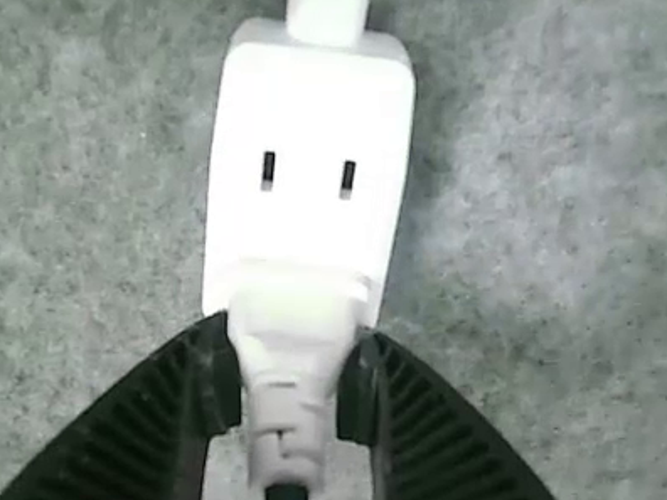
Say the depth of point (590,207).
13.0 centimeters.

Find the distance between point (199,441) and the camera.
10.8 centimeters.

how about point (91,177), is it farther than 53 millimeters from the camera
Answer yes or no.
Yes.

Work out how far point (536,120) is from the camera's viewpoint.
12.3 centimeters.

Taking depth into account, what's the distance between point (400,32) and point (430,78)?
0.9 centimeters.

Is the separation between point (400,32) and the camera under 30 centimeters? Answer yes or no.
Yes.

